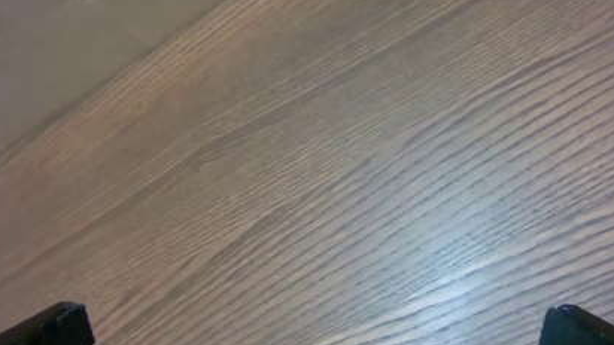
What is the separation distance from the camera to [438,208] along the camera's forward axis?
38.9 centimetres

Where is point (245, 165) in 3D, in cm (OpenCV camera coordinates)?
(-6.0, -0.7, 47.2)

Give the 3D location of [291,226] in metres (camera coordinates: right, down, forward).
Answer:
(-0.014, 0.048, 0.436)

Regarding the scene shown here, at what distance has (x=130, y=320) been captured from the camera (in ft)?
1.564

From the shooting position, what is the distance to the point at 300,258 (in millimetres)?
424

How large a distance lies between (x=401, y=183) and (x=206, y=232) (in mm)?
193

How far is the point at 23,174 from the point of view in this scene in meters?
0.595

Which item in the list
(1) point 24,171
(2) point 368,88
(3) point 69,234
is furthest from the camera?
(1) point 24,171

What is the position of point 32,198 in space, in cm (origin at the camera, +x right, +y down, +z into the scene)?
(-32.6, 3.1, 57.7)

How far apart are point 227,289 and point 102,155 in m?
0.231

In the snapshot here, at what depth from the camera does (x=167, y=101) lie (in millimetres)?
534

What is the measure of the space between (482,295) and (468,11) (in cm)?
24.5

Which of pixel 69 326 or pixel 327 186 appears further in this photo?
pixel 327 186

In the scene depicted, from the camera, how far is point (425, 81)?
42.2cm

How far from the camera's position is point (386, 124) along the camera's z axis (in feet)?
1.396

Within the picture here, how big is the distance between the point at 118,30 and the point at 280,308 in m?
0.348

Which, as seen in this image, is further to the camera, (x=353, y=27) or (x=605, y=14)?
(x=353, y=27)

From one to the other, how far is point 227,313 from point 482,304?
21.7 centimetres

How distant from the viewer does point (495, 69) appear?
0.400 m

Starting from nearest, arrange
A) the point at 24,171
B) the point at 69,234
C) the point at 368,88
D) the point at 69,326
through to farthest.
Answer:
1. the point at 69,326
2. the point at 368,88
3. the point at 69,234
4. the point at 24,171

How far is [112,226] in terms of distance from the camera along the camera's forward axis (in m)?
0.517

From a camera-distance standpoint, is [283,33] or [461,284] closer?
[461,284]

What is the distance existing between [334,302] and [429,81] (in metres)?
0.207
